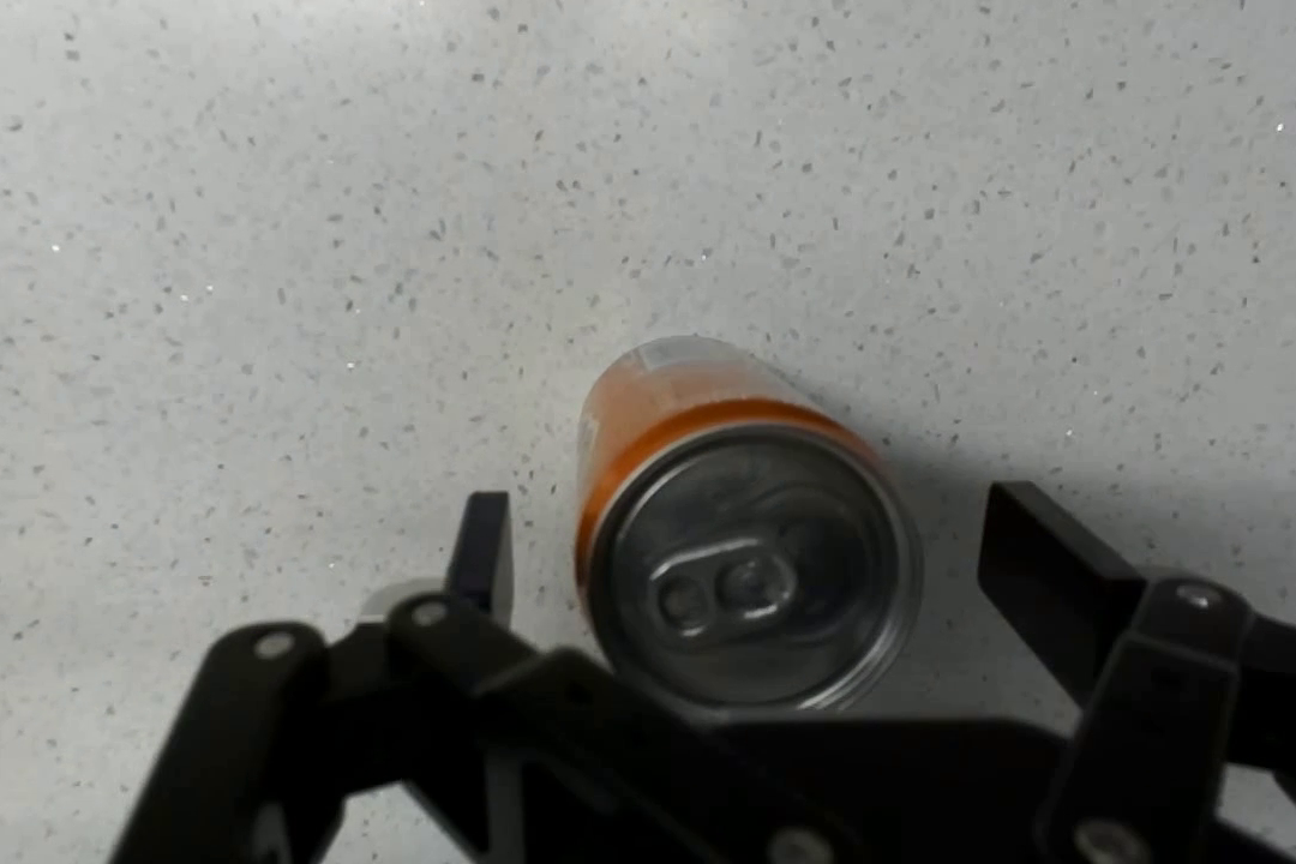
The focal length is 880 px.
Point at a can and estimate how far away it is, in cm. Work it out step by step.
Pixel: (748, 547)
Edges: (577, 528), (913, 528)
Span in the image = 913 − 577 = 336 px
True span ≈ 5.4 cm
Depth = focal length × true span / span in the image = 880 × 5.4 / 336 = 14.1 cm
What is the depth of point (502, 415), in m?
0.241
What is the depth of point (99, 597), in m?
0.250
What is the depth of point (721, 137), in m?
0.226
